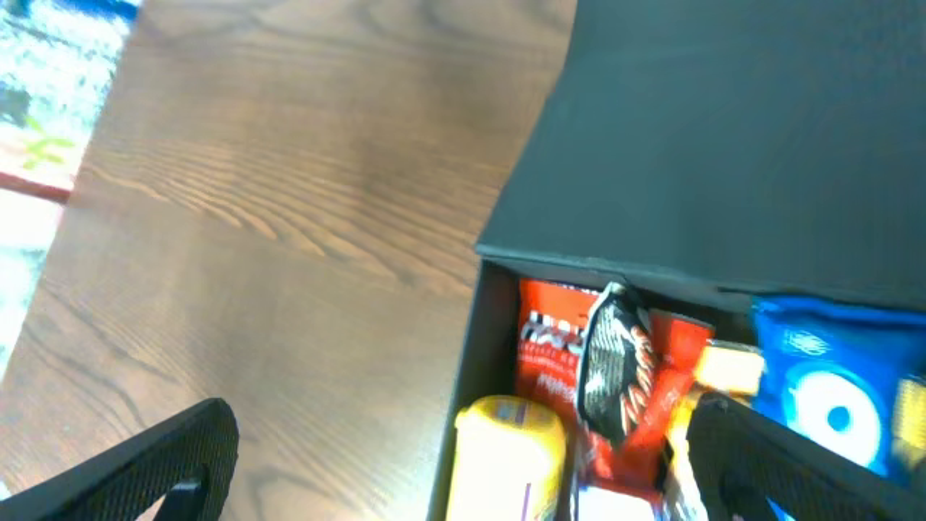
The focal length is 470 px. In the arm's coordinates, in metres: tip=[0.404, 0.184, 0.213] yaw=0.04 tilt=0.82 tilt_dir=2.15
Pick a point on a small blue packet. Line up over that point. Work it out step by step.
Small blue packet: at (844, 349)
Spot straight below the gripper: (618, 401)
Error right in the picture ≈ 0.087 m
Error up in the picture ≈ 0.022 m
Picture right, in the arm's axes = (cos(yaw), sin(yaw)) = (cos(0.04), sin(0.04)) = (0.999, 0.040)
Picture up, in the arm's axes = (-sin(yaw), cos(yaw)) = (-0.040, 0.999)
Move = error right × picture right + error up × picture up = 0.087 × (0.999, 0.040) + 0.022 × (-0.040, 0.999) = (0.086, 0.025) m
Goal = tip + move = (0.404, 0.184) + (0.086, 0.025) = (0.490, 0.209) m
Length of the move = √(0.086² + 0.025²) = 0.090 m
Lined up to begin with (within 0.02 m)? 0.090 ≥ 0.02, so no
